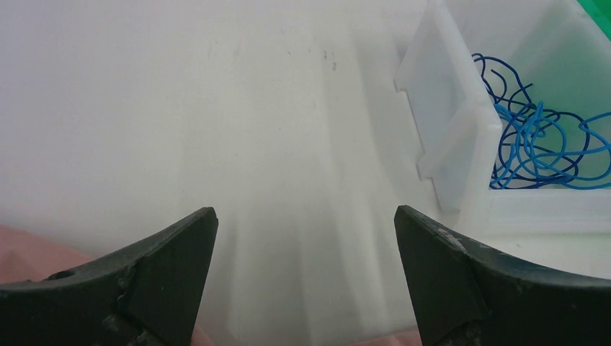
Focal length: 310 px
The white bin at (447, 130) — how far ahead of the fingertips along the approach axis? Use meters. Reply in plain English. For the fingertips to be even with the white bin at (447, 130), the arm must advance 0.065 meters.
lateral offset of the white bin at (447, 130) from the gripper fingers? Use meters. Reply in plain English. Compared with the fingertips, the white bin at (447, 130) sits off to the side by 0.089 meters to the right.
